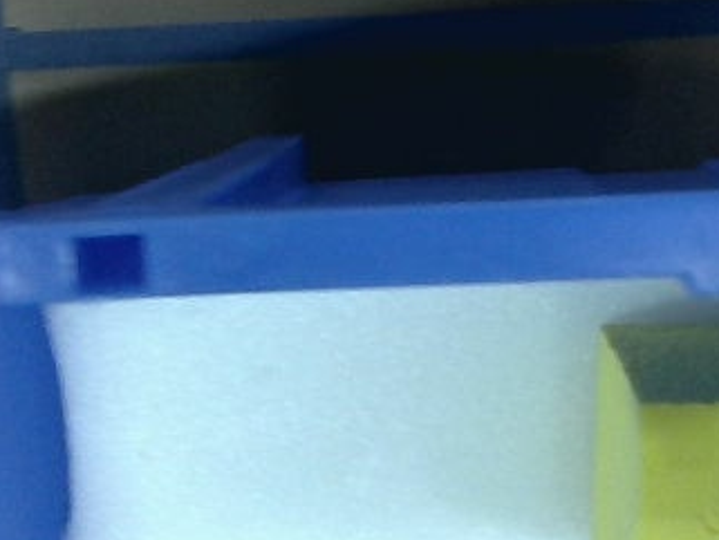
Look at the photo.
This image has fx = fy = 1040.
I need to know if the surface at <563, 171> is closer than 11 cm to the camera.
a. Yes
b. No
b. No
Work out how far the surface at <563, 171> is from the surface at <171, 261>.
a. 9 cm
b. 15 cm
b. 15 cm
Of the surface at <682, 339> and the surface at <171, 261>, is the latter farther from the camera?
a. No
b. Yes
a. No
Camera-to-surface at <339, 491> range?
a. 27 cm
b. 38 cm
a. 27 cm
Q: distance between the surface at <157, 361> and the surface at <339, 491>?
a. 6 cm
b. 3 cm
a. 6 cm
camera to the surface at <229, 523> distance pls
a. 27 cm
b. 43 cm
a. 27 cm
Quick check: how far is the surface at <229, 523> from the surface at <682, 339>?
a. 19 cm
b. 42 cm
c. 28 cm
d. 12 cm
d. 12 cm
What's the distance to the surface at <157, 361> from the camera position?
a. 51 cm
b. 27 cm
b. 27 cm
